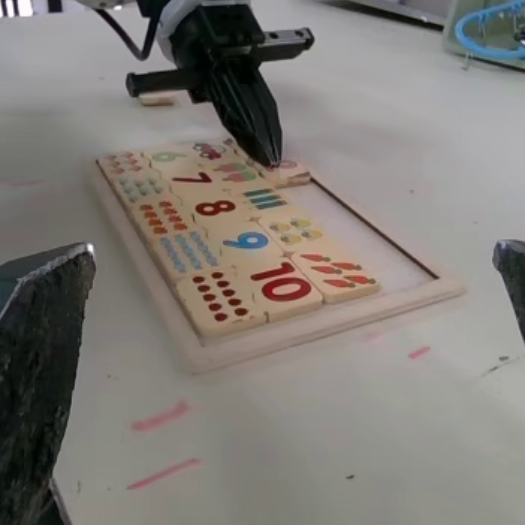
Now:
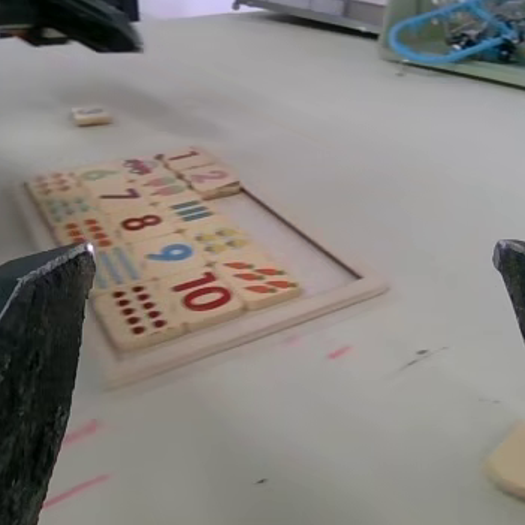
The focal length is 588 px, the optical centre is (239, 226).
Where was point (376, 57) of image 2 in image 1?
[439, 49]
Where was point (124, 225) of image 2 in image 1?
[199, 209]
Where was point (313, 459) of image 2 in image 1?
[399, 458]
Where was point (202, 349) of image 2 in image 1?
[284, 340]
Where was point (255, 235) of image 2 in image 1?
[328, 228]
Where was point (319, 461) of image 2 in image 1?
[405, 460]
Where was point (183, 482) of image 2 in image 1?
[273, 470]
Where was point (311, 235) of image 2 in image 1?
[385, 231]
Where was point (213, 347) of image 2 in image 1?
[294, 339]
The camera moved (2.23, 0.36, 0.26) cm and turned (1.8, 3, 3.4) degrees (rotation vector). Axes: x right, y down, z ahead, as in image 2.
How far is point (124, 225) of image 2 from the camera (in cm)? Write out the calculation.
Same point in image 1: (199, 209)
Lens distortion: small
Without the rotation = (199, 209) rotated by (-1.8, -3, -3.4) degrees = (168, 231)
Parallax in x = 168 - 124 = 44 px
Pixels from centre = 168 - 239 = -71 px
Depth = (focal length × move right - pixels from centre × move ahead) / parallax = (588 × 2.23 - (-71) × 0.26) / 44 = (1311.24 - (-18.46)) / 44 = 1329.7 / 44 = 30.2 cm
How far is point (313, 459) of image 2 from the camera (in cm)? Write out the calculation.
Same point in image 1: (399, 458)
Lens distortion: small
Without the rotation = (399, 458) rotated by (-1.8, -3, -3.4) degrees = (382, 467)
Parallax in x = 382 - 313 = 69 px
Pixels from centre = 382 - 239 = 143 px
Depth = (focal length × move right - pixels from centre × move ahead) / parallax = (588 × 2.23 - 143 × 0.26) / 69 = (1311.24 - 37.18) / 69 = 1274.06 / 69 = 18.5 cm
